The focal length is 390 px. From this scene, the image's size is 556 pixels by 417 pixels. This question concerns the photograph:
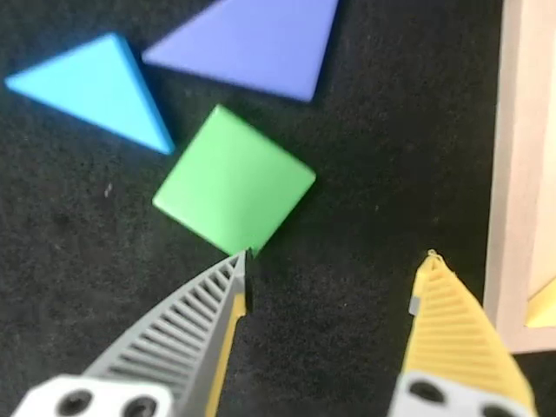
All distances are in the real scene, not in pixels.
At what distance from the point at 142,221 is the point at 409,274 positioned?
0.295ft

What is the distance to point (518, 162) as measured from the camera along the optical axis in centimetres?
11.7

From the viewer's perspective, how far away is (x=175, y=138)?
11.9 cm

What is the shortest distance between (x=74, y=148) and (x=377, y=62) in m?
0.092

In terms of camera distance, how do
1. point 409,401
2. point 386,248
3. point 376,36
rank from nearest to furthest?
1. point 409,401
2. point 376,36
3. point 386,248

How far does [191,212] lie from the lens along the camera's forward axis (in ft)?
0.386

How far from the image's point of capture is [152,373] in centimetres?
7.9

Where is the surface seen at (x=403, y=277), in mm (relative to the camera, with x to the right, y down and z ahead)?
(45, 25, 133)

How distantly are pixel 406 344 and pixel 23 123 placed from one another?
144 millimetres

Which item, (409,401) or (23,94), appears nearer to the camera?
(409,401)

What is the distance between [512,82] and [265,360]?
0.391 feet

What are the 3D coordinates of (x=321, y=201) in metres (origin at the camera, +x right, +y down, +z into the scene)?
(0.017, -0.001, 0.125)

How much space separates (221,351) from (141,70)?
3.13 inches

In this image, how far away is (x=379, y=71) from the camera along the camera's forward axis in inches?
4.42

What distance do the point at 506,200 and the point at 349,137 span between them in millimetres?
52

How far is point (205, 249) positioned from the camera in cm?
13.0

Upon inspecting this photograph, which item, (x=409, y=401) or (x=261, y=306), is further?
(x=261, y=306)

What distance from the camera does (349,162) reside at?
0.396ft

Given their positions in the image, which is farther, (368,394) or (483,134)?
(368,394)

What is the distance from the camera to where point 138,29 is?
109 mm

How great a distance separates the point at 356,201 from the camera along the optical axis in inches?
4.92

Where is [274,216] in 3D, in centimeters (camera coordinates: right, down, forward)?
(0.2, 0.4, 11.8)

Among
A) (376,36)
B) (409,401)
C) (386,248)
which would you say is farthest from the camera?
(386,248)
